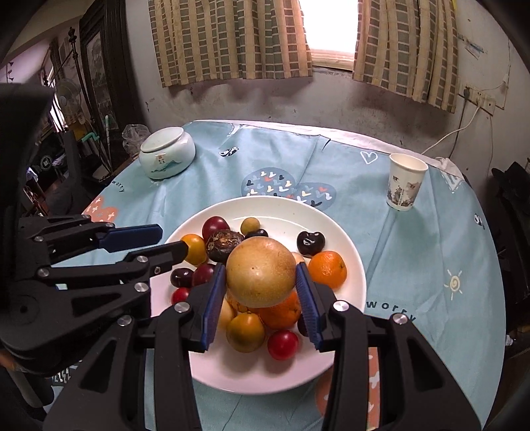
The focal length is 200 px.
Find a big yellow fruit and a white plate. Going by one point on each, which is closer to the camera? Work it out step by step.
Big yellow fruit: pixel (260, 267), depth ≈ 11.1 cm
White plate: pixel (223, 368), depth ≈ 16.3 cm
Depths: 11.1 < 16.3
Closer to the camera: big yellow fruit
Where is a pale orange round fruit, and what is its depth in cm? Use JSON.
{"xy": [326, 267], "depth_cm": 20.2}
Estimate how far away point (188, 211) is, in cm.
33.7
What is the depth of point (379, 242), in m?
0.258
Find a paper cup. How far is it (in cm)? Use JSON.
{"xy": [407, 169], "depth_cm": 24.4}
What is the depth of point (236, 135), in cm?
50.6
